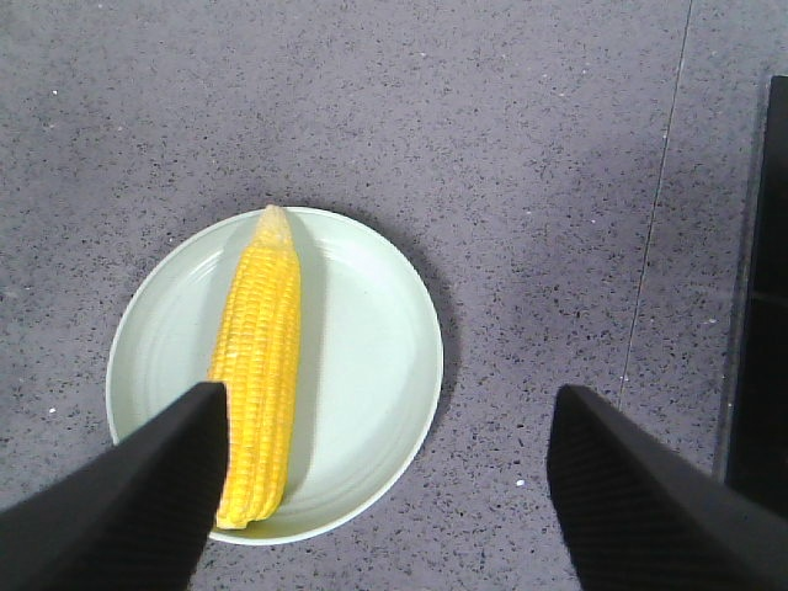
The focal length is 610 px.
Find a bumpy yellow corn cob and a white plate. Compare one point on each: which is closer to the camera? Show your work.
Bumpy yellow corn cob: pixel (255, 353), depth: about 32.7 cm
White plate: pixel (371, 372), depth: about 36.2 cm
Compare the depths: 32.7 < 36.2
Closer to the camera: bumpy yellow corn cob
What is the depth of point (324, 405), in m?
0.358
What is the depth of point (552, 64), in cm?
44.6
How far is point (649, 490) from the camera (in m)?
0.082
